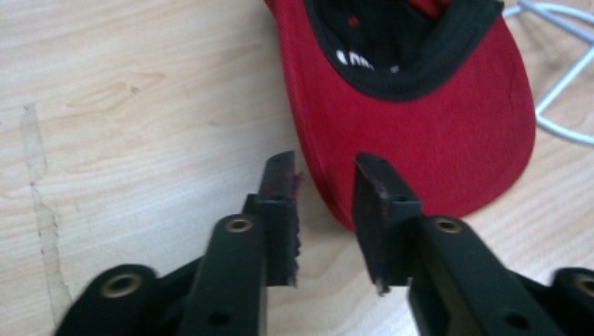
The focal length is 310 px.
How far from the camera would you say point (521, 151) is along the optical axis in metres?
0.191

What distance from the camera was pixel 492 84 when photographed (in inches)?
8.23

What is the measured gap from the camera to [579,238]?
173mm

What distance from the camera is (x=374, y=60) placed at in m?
0.205

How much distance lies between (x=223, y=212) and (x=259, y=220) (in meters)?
0.098

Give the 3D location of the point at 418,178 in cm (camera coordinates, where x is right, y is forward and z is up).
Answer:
(7.1, 17.9, -0.6)

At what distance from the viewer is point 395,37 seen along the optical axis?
211mm

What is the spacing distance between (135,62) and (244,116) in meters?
0.089

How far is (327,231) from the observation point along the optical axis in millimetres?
167

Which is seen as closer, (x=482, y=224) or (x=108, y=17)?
(x=482, y=224)

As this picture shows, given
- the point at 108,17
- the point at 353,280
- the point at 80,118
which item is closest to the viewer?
the point at 353,280

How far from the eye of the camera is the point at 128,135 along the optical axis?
0.184 metres

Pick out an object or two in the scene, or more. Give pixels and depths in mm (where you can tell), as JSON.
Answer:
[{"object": "ring", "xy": [558, 129]}, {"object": "cap", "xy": [434, 140], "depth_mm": 190}]

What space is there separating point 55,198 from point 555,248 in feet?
0.916

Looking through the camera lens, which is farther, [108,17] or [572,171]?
[108,17]

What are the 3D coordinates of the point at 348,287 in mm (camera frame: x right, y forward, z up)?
(26, 155, -61)

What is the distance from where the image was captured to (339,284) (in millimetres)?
156

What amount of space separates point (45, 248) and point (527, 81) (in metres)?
0.313
